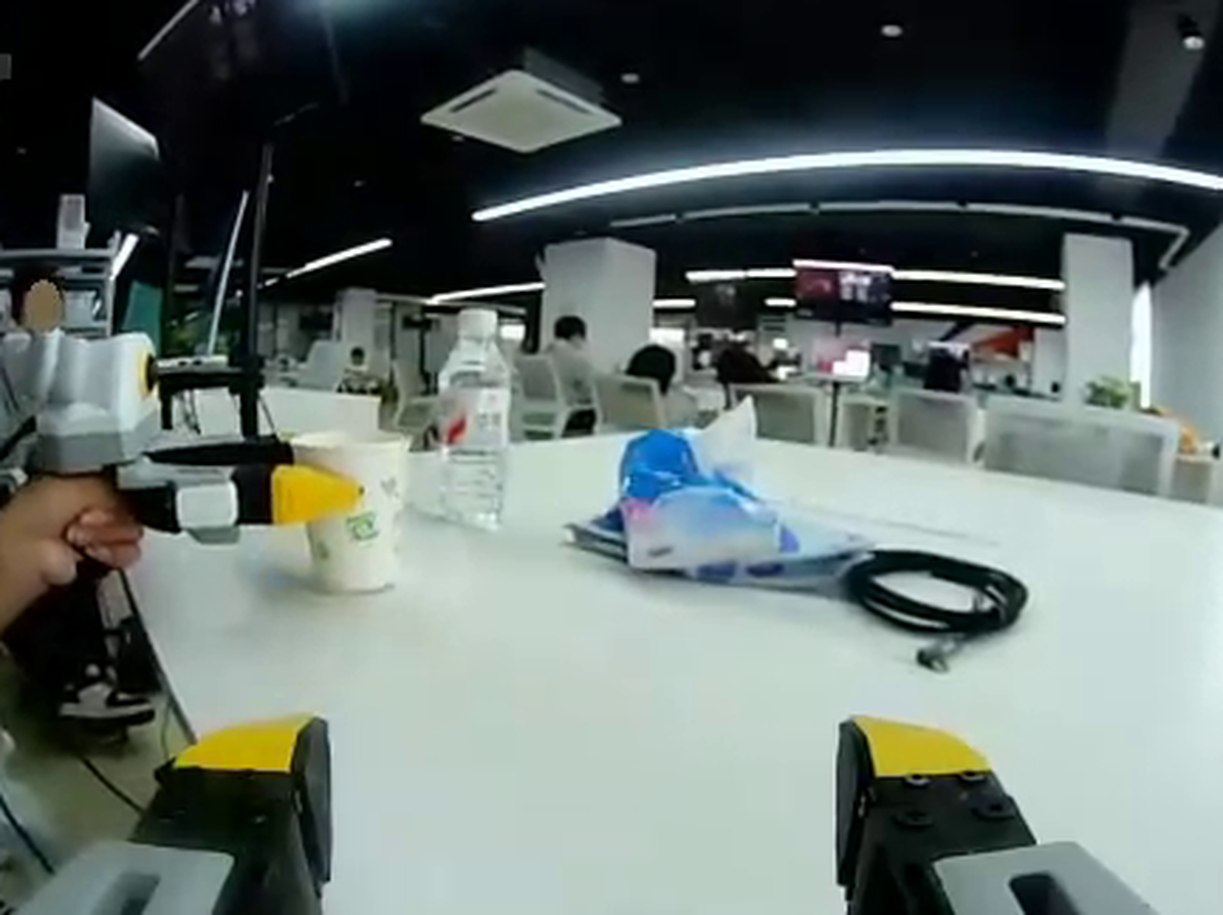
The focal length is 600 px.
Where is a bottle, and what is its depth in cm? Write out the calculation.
Pixel: (475, 374)
Edge pixels: (439, 419), (509, 419)
Size in pixels = 509 - 439 = 70 px
Real size ≈ 5.9 cm
Depth = focal length × real size / size in pixels = 600 × 5.9 / 70 = 50.6 cm
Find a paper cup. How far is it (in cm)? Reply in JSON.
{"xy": [351, 549], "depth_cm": 33.7}
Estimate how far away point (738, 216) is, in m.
4.92
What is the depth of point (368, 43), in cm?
279.8
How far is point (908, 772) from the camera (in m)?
0.08
